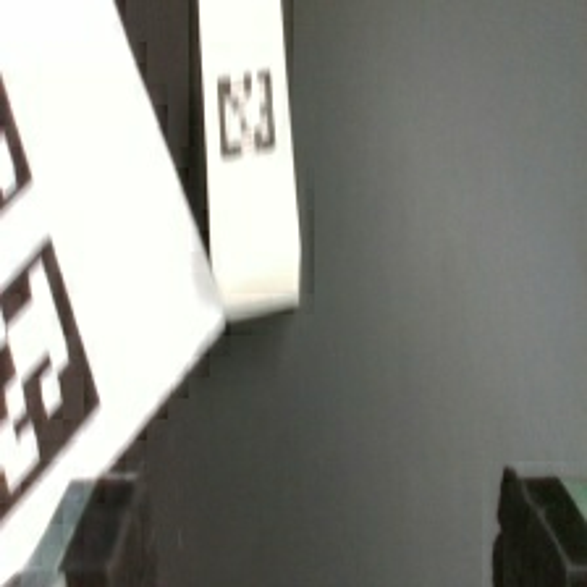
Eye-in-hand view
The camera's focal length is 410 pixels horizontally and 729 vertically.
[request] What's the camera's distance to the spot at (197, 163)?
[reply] about 179 millimetres
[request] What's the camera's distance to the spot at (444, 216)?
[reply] about 176 millimetres
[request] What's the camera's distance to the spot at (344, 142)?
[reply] about 182 millimetres
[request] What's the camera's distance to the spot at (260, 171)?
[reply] about 145 millimetres
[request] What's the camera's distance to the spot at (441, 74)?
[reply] about 188 millimetres
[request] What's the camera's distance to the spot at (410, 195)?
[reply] about 178 millimetres
